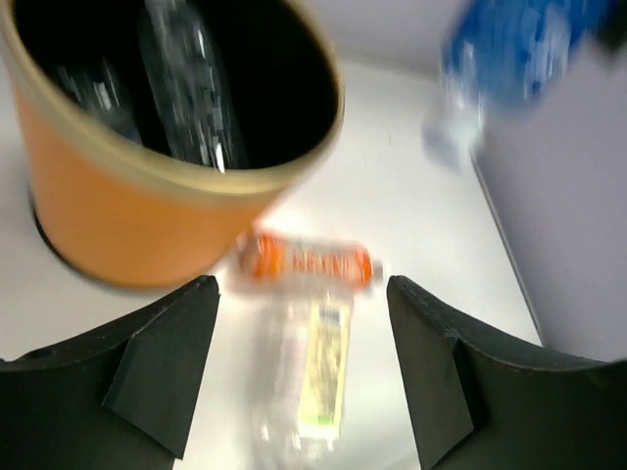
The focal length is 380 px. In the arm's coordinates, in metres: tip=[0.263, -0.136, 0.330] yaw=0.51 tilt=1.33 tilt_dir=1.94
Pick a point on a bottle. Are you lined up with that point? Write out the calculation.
Bottle: at (181, 59)
Where the gripper would land if lowered straight down: (163, 360)
Offset right in the image: about -0.050 m, ignoring height (the point only appears right of the landing spot because of the viewpoint)
Offset up in the image: about 0.202 m
Image right, in the arm's axes = (cos(yaw), sin(yaw)) = (cos(0.51), sin(0.51)) = (0.873, 0.488)
Image up, in the arm's axes = (-sin(yaw), cos(yaw)) = (-0.488, 0.873)
Move = offset right * image right + offset up * image up = -0.050 * (0.873, 0.488) + 0.202 * (-0.488, 0.873) = (-0.142, 0.152) m
Goal = tip + move = (0.263, -0.136) + (-0.142, 0.152) = (0.121, 0.016) m
Distance to move = sqrt((-0.142)^2 + 0.152^2) = 0.208 m
Lined up (within 0.02 m)? 0.208 >= 0.02, so no
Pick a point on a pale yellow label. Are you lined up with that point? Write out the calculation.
Pale yellow label: at (327, 347)
Where the gripper would land if lowered straight down: (163, 360)
Offset right in the image: about 0.159 m
Offset up in the image: about 0.015 m
Image right, in the arm's axes = (cos(yaw), sin(yaw)) = (cos(0.51), sin(0.51)) = (0.873, 0.488)
Image up, in the arm's axes = (-sin(yaw), cos(yaw)) = (-0.488, 0.873)
Move = offset right * image right + offset up * image up = 0.159 * (0.873, 0.488) + 0.015 * (-0.488, 0.873) = (0.131, 0.091) m
Goal = tip + move = (0.263, -0.136) + (0.131, 0.091) = (0.394, -0.045) m
Distance to move = sqrt(0.131^2 + 0.091^2) = 0.160 m
Lined up (within 0.02 m)? 0.160 >= 0.02, so no
